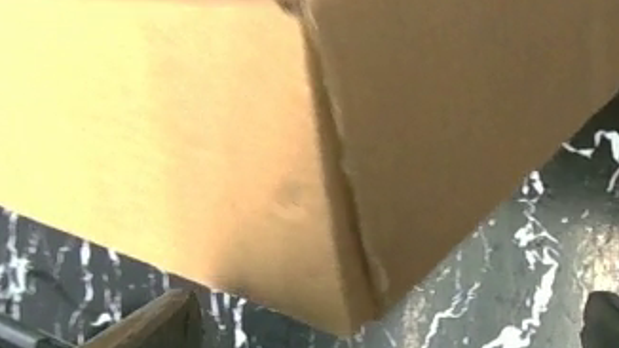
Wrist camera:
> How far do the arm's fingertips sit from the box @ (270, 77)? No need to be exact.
The distance from the fingertips to the box @ (270, 77) is 6 cm.
